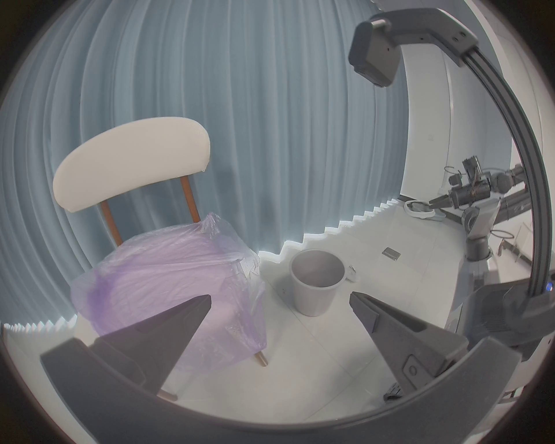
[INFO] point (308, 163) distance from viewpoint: 0.817 metres
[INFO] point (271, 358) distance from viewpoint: 0.439 metres
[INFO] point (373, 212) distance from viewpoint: 1.497 metres
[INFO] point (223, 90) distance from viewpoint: 0.471 metres
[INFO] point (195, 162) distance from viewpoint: 0.371 metres
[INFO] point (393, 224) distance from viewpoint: 1.252 metres
